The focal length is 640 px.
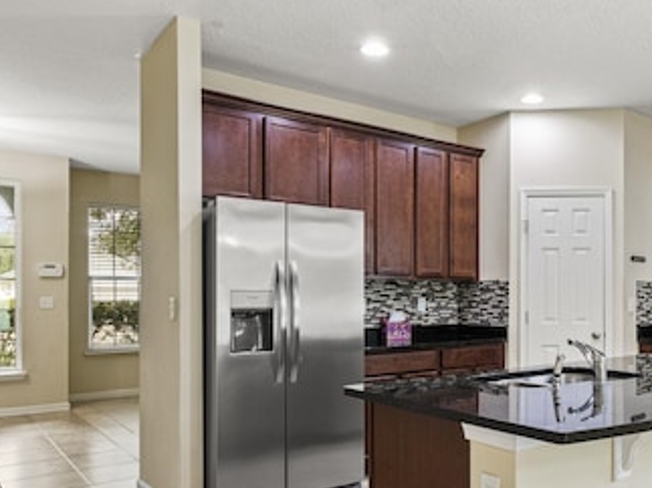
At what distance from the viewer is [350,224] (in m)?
4.05

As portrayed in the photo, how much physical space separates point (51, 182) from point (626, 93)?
578 cm

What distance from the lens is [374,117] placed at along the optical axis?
5271 millimetres

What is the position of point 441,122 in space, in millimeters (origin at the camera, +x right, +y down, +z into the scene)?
(1022, -1059, 5582)

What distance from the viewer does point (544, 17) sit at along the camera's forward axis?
3.40 m

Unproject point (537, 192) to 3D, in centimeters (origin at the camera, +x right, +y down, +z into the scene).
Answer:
(173, -42, 504)

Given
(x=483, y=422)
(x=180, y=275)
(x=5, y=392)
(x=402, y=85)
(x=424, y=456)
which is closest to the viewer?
(x=483, y=422)

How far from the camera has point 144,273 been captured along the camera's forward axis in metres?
4.22

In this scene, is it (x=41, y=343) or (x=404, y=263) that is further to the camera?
(x=41, y=343)

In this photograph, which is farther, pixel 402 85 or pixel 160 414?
pixel 402 85

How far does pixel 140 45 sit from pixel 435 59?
1776 mm

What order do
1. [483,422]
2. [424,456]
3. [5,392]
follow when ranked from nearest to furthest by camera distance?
[483,422] < [424,456] < [5,392]

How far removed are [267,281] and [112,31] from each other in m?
1.65

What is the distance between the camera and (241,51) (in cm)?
418

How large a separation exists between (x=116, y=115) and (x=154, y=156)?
1.80 m

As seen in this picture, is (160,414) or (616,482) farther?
(160,414)

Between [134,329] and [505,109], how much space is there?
531cm

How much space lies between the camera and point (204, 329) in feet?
12.1

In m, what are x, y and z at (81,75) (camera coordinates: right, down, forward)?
(-1.58, -1.11, 4.74)

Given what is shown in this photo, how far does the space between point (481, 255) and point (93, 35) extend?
320 cm

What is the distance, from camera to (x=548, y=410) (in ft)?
5.87

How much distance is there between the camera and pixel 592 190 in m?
4.88

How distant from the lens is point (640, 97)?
15.2 ft
